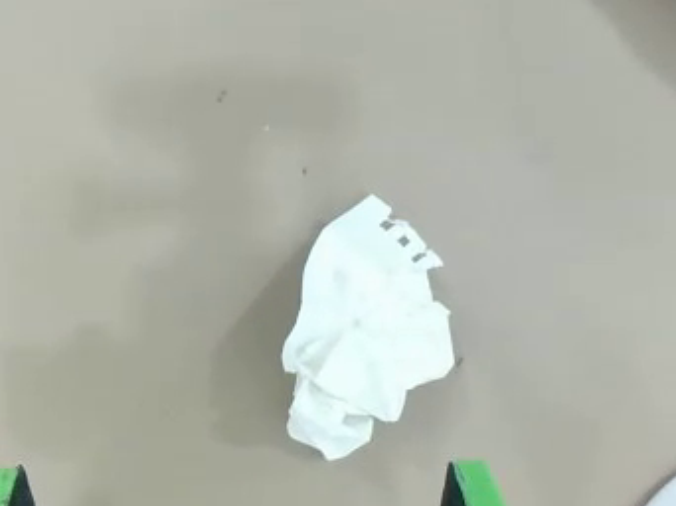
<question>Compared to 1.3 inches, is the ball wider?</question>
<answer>Yes.</answer>
